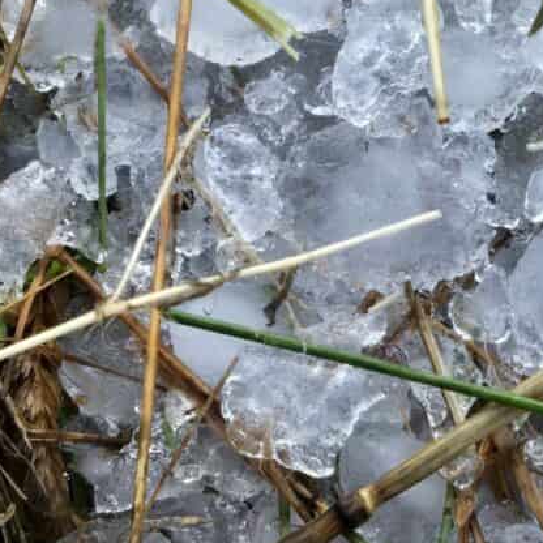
Before I go further, how long is the green grass blade seen at x=102, y=131? Answer in a sentence. -> At its longest, the green grass blade seen at x=102, y=131 measures roughly 3.3 cm.
I need the actual distance from the thick brown stalk seen at x=354, y=512 to the green grass blade seen at x=102, y=131, not the on-screen one. Answer in a sentence. -> The green grass blade seen at x=102, y=131 lies at a distance from the thick brown stalk seen at x=354, y=512 of about 6.5 cm.
How far away from the viewer does the small twig seen at x=165, y=249 sit? Answer in a sentence. -> The depth of the small twig seen at x=165, y=249 is 29.6 cm.
From this vantage point, how far off is the thick brown stalk seen at x=354, y=512? Answer in a sentence. -> The thick brown stalk seen at x=354, y=512 appears at a camera distance of 28.8 cm.
